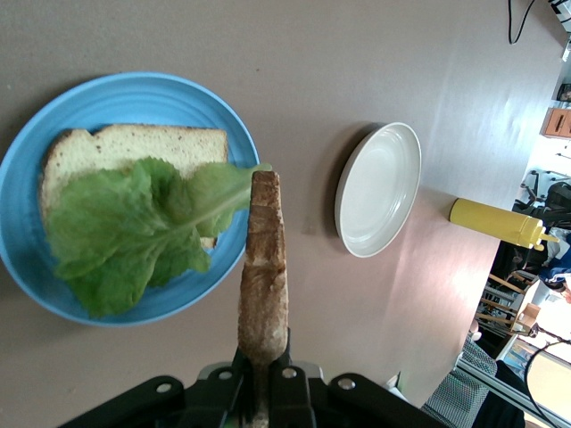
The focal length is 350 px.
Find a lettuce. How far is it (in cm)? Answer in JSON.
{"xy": [126, 229], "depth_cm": 24.0}
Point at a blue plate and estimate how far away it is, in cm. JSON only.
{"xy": [157, 98], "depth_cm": 25.3}
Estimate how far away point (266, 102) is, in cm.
33.4
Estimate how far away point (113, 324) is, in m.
0.266
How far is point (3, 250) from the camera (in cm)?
20.4
